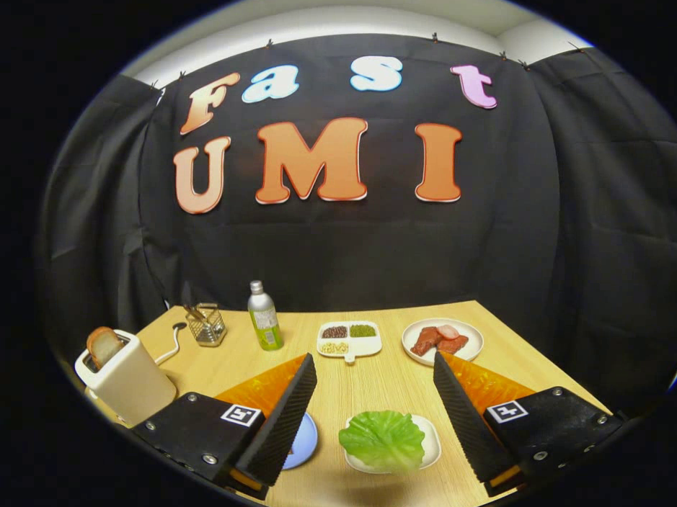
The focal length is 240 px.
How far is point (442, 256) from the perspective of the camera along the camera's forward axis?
0.723m

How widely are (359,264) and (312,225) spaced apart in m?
0.207

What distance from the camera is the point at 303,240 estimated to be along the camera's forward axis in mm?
761

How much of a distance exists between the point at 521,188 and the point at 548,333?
2.133 ft

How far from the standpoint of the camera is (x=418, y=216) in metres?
0.701

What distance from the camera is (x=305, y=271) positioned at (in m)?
0.781

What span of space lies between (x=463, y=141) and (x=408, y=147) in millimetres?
204

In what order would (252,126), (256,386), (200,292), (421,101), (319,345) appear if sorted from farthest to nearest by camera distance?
1. (200,292)
2. (252,126)
3. (421,101)
4. (319,345)
5. (256,386)

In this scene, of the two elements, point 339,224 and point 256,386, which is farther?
point 339,224

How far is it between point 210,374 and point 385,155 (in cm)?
82.2

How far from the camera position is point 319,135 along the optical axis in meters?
0.667

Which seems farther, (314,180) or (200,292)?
(200,292)

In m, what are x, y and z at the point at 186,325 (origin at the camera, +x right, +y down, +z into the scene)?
(-0.504, 0.253, 0.616)

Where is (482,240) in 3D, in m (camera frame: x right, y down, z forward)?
(0.486, -0.057, 0.696)

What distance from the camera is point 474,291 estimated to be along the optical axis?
2.428 feet

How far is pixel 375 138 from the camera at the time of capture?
0.654 m

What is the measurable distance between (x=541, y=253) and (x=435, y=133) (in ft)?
2.017

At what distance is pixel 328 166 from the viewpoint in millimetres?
689

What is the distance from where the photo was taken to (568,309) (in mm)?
498

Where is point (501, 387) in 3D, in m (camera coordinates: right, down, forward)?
(0.074, 0.074, 0.074)

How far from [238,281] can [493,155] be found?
1.063 m

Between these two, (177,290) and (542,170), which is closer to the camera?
(542,170)

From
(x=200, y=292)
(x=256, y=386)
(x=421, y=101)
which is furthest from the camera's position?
(x=200, y=292)
